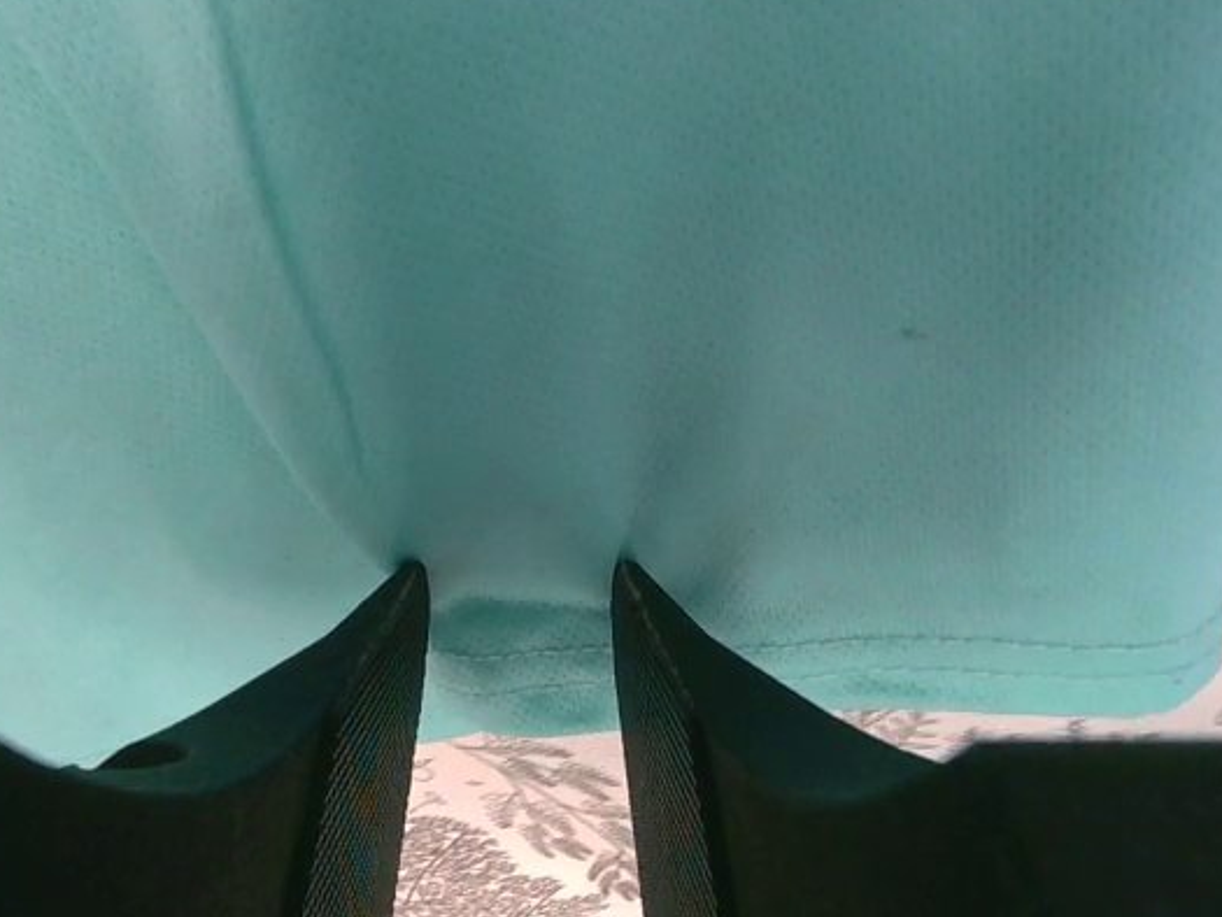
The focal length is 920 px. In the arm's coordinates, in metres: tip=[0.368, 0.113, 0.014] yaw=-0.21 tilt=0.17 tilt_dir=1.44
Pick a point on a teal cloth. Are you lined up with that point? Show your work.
Teal cloth: pixel (787, 252)
Spot straight below the gripper: (518, 574)
Offset right in the image: about 0.033 m
Offset up in the image: about 0.058 m
Image right, in the arm's axes = (cos(yaw), sin(yaw)) = (cos(-0.21), sin(-0.21)) = (0.978, -0.208)
Image up, in the arm's axes = (-sin(yaw), cos(yaw)) = (0.208, 0.978)
Move = offset right * image right + offset up * image up = 0.033 * (0.978, -0.208) + 0.058 * (0.208, 0.978) = (0.044, 0.050) m
Target = tip + move = (0.368, 0.113) + (0.044, 0.050) = (0.412, 0.163) m
Length of the move = sqrt(0.044^2 + 0.050^2) = 0.067 m
Lined up (within 0.02 m)? 0.067 >= 0.02, so no
